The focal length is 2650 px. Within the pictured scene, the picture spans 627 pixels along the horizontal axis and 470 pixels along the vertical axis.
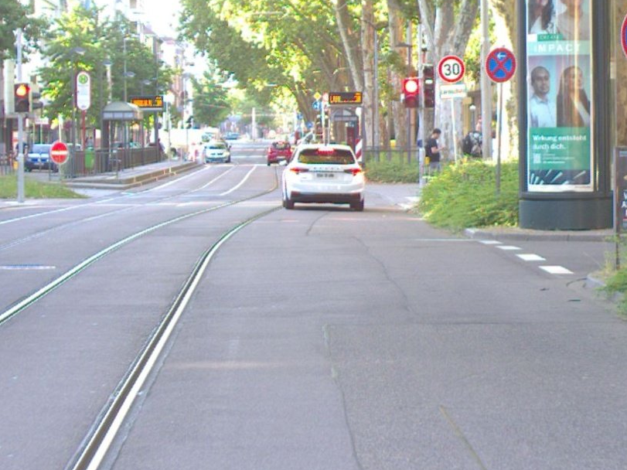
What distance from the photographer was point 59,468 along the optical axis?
12.1 m

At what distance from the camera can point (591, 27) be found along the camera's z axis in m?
39.8

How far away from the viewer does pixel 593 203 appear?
39.8 m

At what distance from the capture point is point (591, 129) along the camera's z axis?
39744 mm

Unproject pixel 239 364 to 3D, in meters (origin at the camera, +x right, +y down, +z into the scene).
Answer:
(-0.49, 0.85, 17.62)

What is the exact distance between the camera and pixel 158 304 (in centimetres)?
2385

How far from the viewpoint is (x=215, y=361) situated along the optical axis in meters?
17.8

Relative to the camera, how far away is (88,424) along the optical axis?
13.9 meters

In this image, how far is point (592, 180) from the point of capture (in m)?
39.8

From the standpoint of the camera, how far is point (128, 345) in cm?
1914
